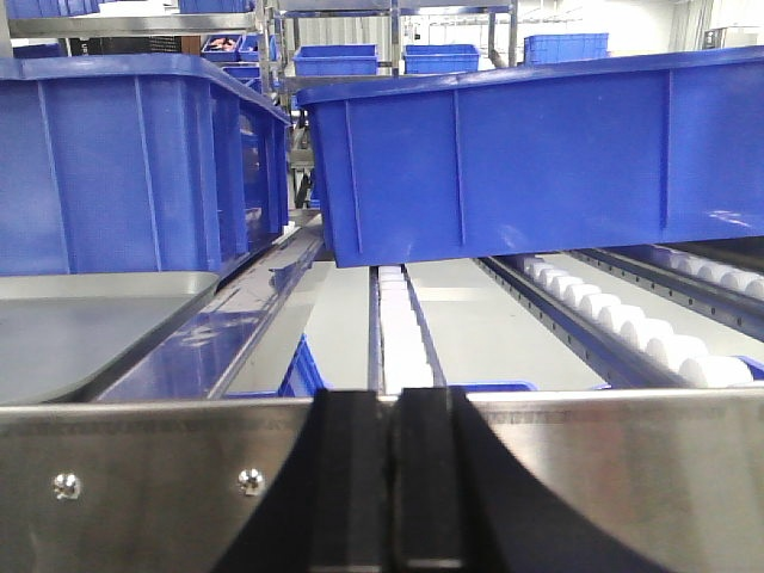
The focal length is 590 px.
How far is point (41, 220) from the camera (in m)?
0.425
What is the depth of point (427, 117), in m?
0.545
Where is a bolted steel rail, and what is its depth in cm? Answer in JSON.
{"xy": [145, 458], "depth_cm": 17.7}
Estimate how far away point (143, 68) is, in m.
0.390
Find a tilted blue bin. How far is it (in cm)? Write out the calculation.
Location: (537, 156)
Opposite edges: (529, 70), (543, 250)
Apparent span = √((543 - 529)² + (250 - 70)²) = 181 px
Real span ≈ 16.9 cm
Distance from the camera = focal length × real span / apparent span = 590 × 16.9 / 181 = 55.1 cm
